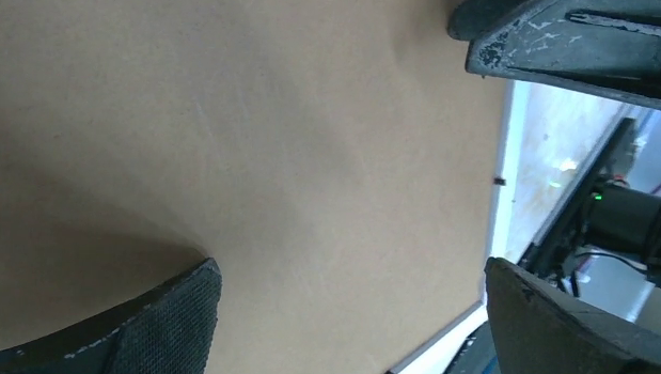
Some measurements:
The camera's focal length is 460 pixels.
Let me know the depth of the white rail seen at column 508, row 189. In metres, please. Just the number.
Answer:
0.276
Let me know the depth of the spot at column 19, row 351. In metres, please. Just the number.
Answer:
0.079
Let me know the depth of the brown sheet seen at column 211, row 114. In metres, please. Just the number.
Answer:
0.139
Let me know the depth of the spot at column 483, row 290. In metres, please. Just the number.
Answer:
0.300
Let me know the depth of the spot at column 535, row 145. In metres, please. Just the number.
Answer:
0.334
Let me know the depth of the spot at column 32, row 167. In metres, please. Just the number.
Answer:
0.111
